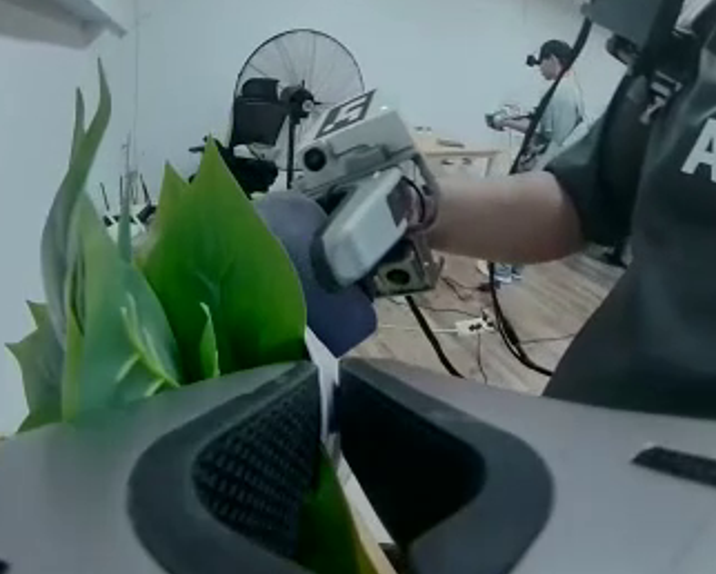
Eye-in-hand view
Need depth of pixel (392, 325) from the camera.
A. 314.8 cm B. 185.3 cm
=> B
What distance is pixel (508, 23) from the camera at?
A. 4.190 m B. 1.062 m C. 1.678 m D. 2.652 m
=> D
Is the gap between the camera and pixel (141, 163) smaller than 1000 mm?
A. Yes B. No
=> B
